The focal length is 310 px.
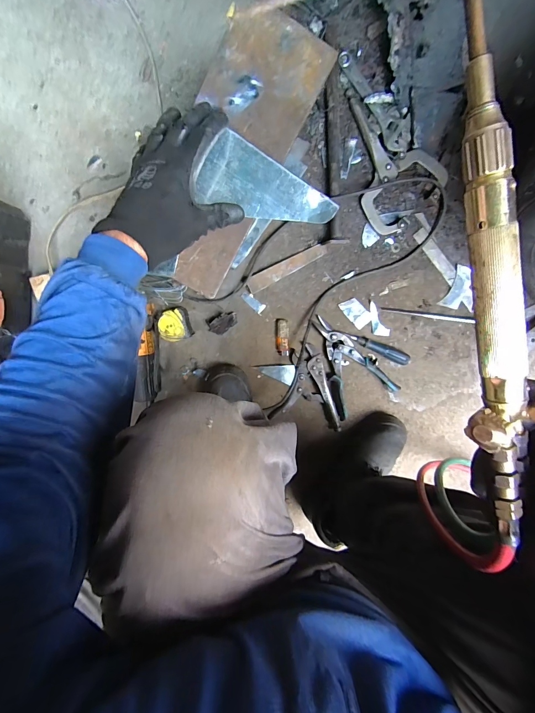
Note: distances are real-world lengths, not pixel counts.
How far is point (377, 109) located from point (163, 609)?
0.79 metres

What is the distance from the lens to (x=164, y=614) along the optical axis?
24.3cm

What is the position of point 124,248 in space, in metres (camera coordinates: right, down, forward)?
(-0.141, -0.107, 0.304)

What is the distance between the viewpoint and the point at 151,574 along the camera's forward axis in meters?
0.23

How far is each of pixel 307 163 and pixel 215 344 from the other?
411 mm

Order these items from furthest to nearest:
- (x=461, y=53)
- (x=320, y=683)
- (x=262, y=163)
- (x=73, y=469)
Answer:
(x=461, y=53) → (x=262, y=163) → (x=73, y=469) → (x=320, y=683)

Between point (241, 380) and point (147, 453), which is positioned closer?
point (147, 453)

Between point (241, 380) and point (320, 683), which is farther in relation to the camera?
point (241, 380)

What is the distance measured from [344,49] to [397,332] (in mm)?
542

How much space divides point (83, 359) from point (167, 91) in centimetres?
58.5

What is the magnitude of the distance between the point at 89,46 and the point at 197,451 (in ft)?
2.59

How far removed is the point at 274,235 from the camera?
0.63 m

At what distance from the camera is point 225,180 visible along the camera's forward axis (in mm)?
378

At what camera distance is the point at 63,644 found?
0.667 ft

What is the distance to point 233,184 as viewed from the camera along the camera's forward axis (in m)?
0.38

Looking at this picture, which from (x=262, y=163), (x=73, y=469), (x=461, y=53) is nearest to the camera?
(x=73, y=469)

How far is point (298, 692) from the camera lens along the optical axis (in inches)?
7.84

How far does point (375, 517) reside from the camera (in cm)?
53.6

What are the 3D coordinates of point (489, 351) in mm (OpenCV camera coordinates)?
(154, -4, 214)

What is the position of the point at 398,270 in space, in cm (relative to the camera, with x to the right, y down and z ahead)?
(27.6, -18.0, 64.8)

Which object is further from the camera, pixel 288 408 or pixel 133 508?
pixel 288 408

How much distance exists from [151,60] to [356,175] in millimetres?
439

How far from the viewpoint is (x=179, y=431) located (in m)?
0.24
